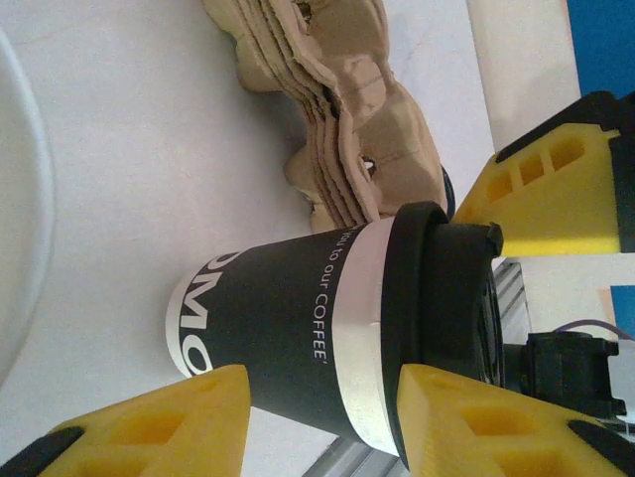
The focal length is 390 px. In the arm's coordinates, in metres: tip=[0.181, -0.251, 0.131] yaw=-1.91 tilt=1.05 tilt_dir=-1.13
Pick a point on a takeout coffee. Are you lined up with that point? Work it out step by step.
Takeout coffee: at (288, 318)
Going straight down, the gripper lands at: (113, 357)
Offset right in the picture ≈ 0.014 m
Offset up in the picture ≈ 0.015 m
Picture right, in the arm's axes = (cos(yaw), sin(yaw)) = (cos(-1.91), sin(-1.91)) = (-0.333, -0.943)
Picture up, in the arm's axes = (-sin(yaw), cos(yaw)) = (0.943, -0.333)
Move = offset right × picture right + offset up × picture up = 0.014 × (-0.333, -0.943) + 0.015 × (0.943, -0.333) = (0.009, -0.018) m
New position = tip + move = (0.181, -0.251) + (0.009, -0.018) = (0.190, -0.269) m
Length of the move = √(0.009² + (-0.018)²) = 0.02012 m
Lined up (within 0.02 m)? 0.02012 ≥ 0.02, so no
